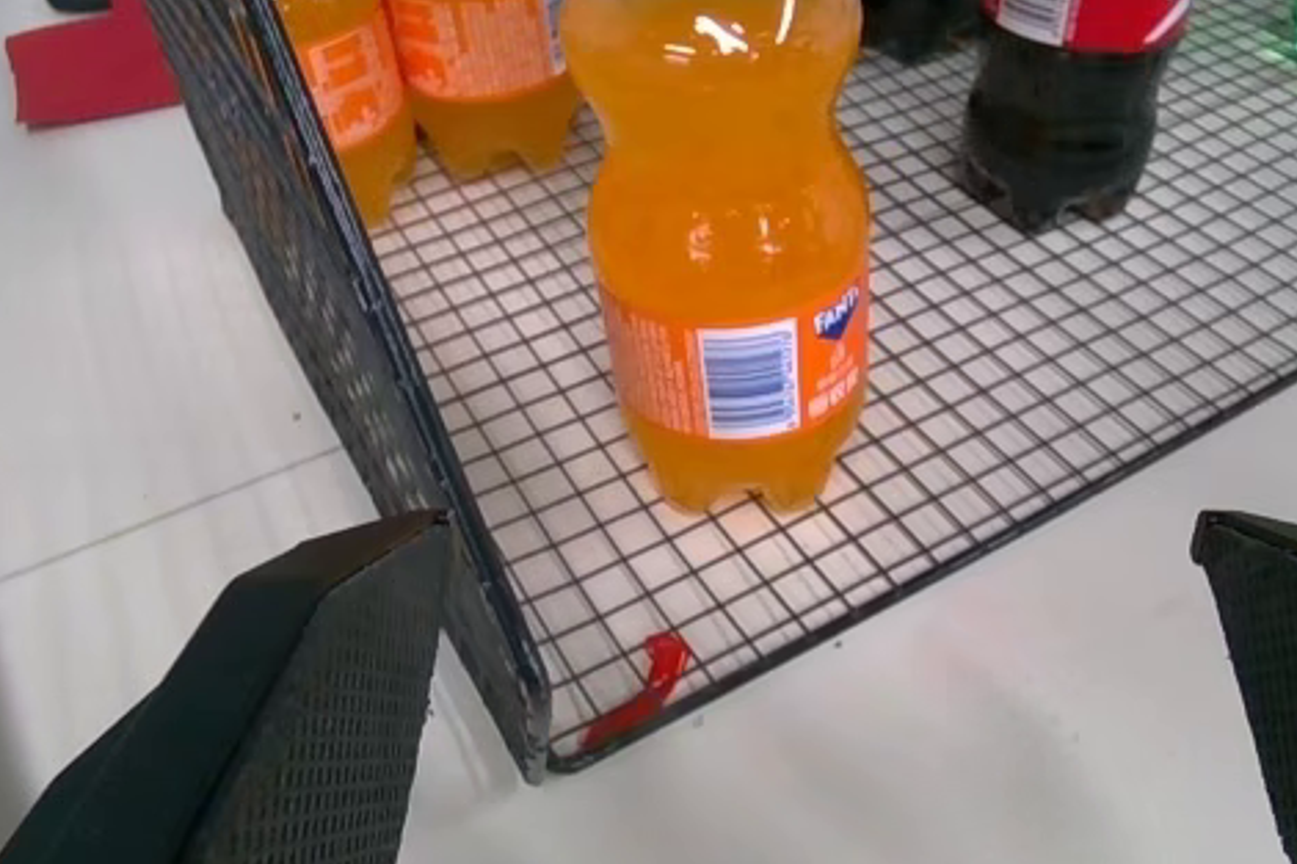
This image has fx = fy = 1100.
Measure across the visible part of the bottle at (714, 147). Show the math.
Real span ≈ 4.8 cm
Edges: (605, 153), (842, 142)
Apparent span = √((842 − 605)² + (153 − 142)²) = 237 px
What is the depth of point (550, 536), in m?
0.272
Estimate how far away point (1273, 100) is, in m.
0.412
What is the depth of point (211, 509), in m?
0.283
